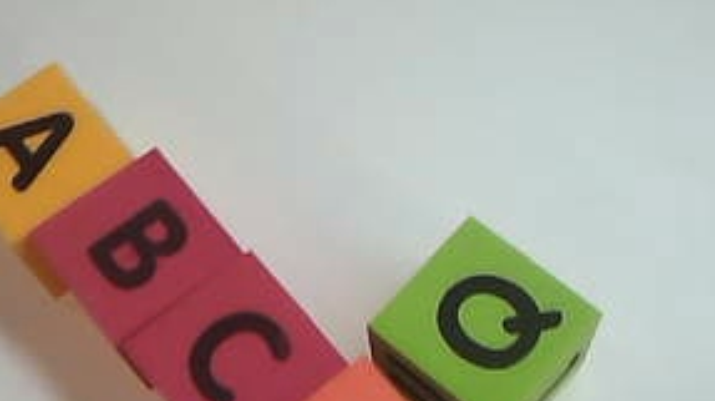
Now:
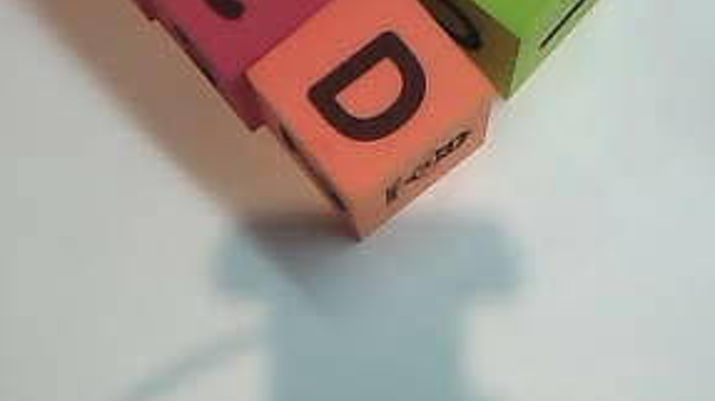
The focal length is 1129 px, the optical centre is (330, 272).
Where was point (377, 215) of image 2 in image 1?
out of view
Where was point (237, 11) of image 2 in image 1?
[228, 399]
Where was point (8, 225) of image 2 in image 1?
out of view
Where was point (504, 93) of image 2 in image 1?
out of view
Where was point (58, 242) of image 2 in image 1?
out of view
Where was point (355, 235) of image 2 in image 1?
out of view
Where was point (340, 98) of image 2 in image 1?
out of view
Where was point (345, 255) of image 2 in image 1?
out of view
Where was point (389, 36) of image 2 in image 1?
out of view
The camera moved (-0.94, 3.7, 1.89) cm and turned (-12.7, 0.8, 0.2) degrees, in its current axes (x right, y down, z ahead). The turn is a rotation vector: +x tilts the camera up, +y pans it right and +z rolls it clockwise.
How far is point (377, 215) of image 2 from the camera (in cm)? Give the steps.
Match in image 1: out of view, so can't triangulate
Depth by eye ≈ 34.5 cm
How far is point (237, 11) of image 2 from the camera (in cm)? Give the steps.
Match in image 1: (228, 399)
Lens distortion: small
Without the rotation = (228, 399) rotated by (12.7, -0.8, -0.2) degrees = (212, 148)
Disparity in y = 148 − 11 = 137 px
Pixels from centre = 148 − 272 = -124 px
Depth = (focal length × move down − pixels from centre × move ahead) ÷ disparity = (1129 × 3.7 − (-124) × 1.89) ÷ 137 = (4177.3 − (-234.36)) ÷ 137 = 4411.66 ÷ 137 = 32.2 cm
